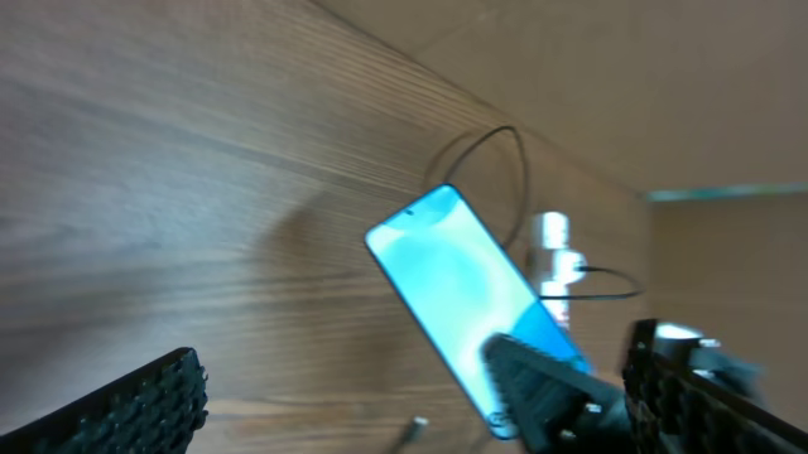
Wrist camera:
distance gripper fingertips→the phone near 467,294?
0.179 metres.
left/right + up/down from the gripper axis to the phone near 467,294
Right 0.041 metres; down 0.086 metres.
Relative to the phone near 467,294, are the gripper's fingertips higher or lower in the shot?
Lower.
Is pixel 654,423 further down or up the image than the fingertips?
Down.
